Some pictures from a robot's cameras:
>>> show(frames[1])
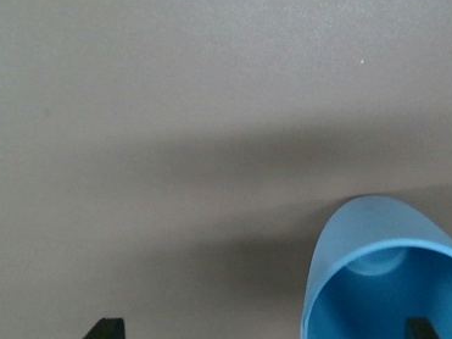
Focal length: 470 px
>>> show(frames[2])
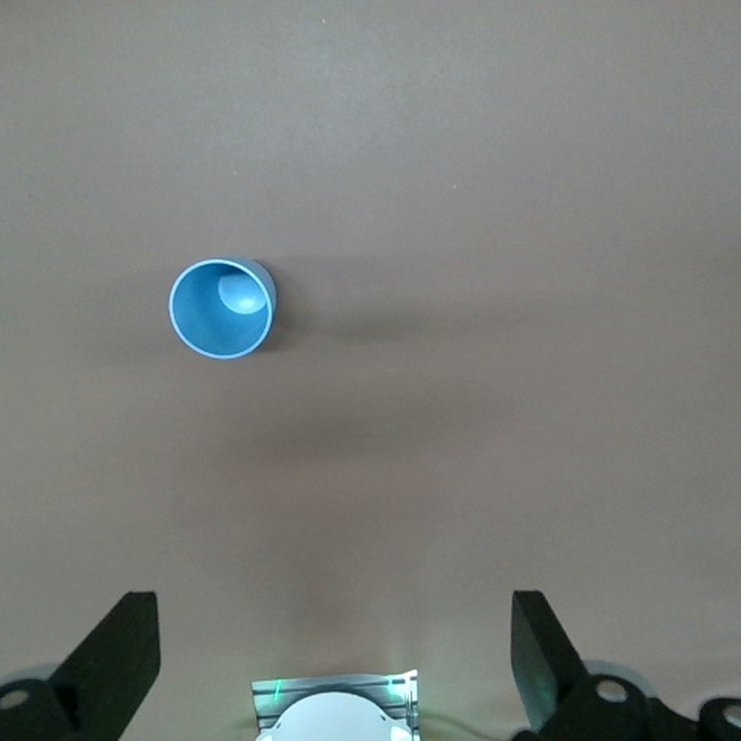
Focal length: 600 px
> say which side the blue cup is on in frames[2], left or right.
left
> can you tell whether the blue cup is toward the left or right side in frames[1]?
right
